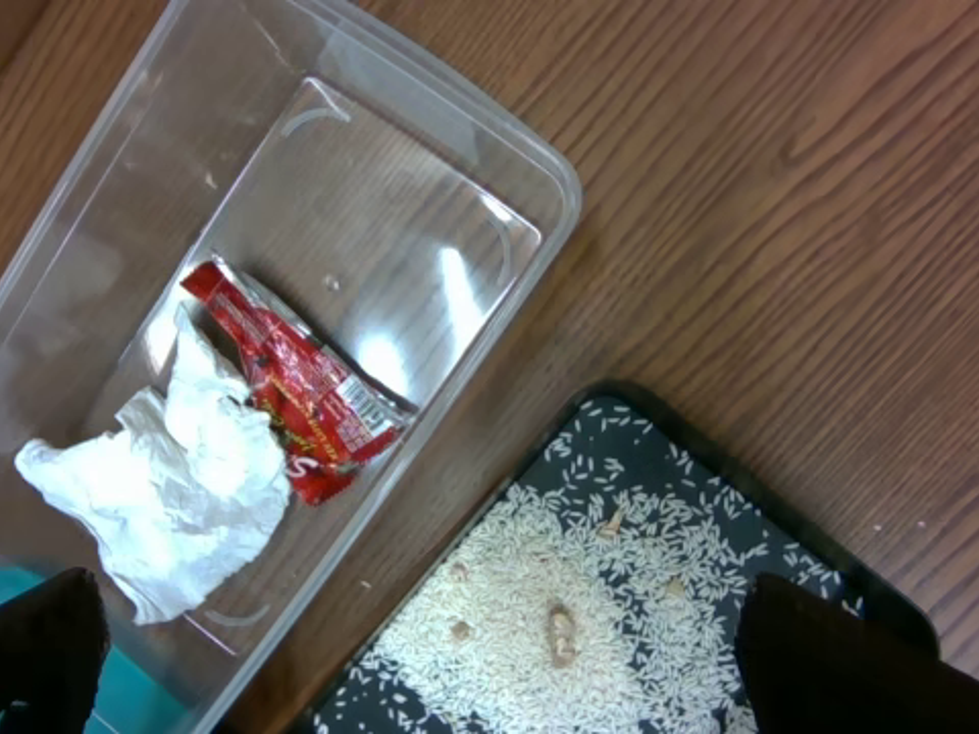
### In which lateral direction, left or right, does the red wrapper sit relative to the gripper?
left

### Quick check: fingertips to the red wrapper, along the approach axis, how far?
22.2 cm

